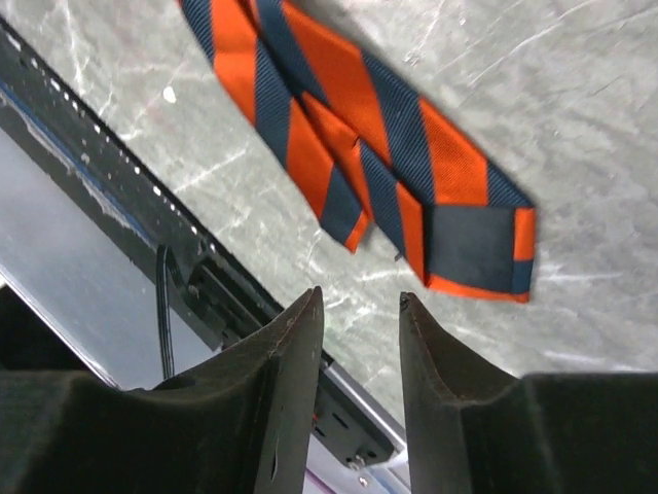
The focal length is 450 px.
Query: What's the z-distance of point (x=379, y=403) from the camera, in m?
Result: 0.307 m or so.
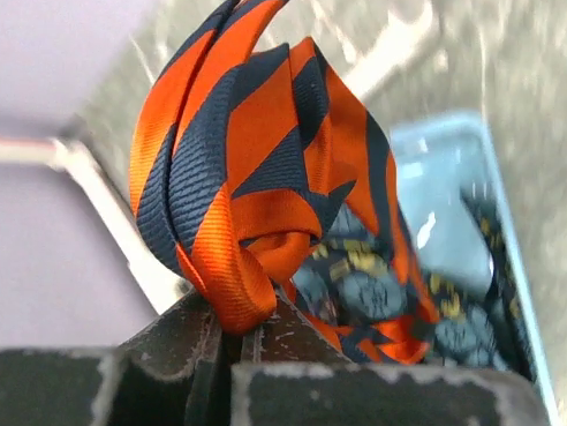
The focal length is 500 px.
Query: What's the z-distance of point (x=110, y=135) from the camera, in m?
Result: 0.576 m or so.
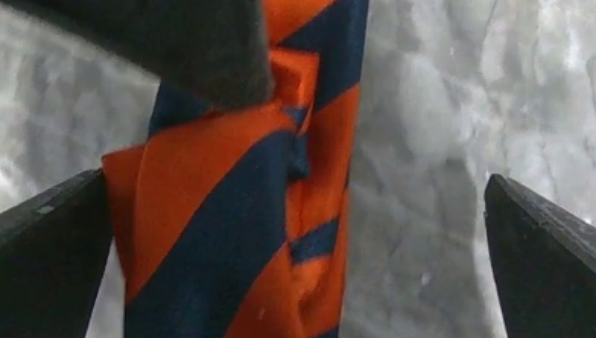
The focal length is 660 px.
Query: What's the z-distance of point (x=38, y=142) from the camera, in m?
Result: 0.166 m or so.
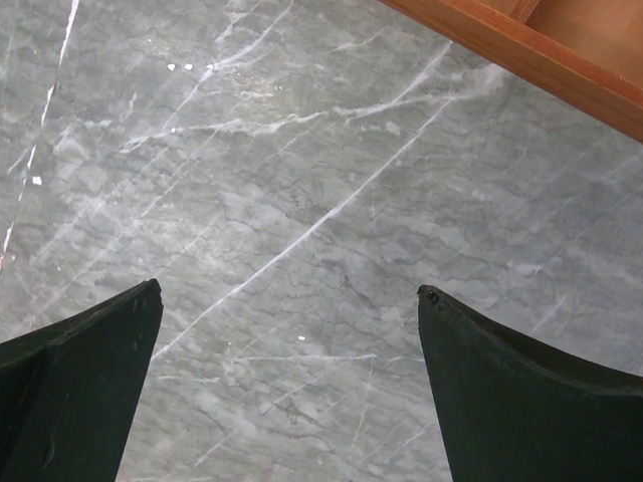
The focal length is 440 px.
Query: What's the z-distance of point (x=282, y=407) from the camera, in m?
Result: 0.287 m or so.
